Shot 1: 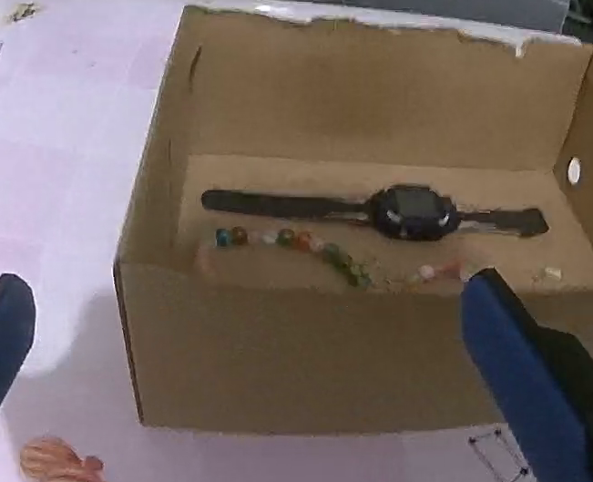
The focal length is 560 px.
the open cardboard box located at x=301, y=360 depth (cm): 20.3
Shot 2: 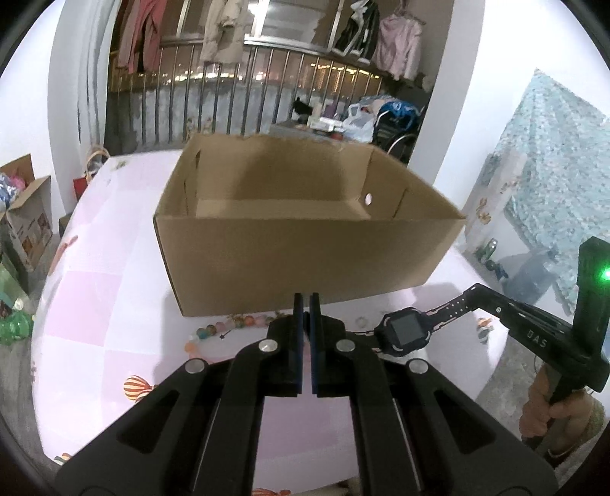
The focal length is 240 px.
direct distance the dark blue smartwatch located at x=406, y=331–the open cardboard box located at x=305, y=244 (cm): 12.3
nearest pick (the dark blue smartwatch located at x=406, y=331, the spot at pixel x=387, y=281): dark blue smartwatch located at x=406, y=331
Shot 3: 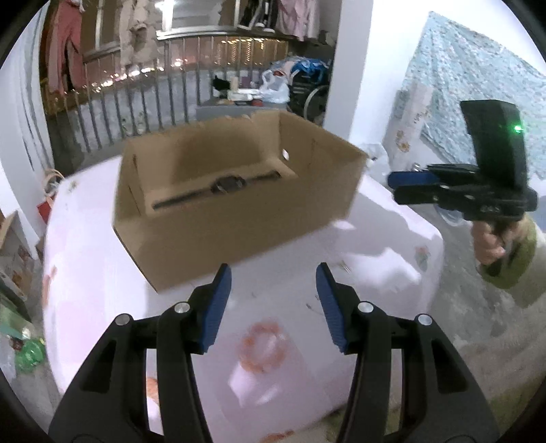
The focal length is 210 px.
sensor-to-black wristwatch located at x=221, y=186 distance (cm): 34.4
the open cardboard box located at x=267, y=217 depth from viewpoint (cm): 22.0
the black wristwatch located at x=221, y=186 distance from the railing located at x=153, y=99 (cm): 208.5
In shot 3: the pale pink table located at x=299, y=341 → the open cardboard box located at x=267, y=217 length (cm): 13.5
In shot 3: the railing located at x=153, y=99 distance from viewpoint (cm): 164.0
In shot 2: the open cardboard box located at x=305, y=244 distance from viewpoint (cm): 17.1
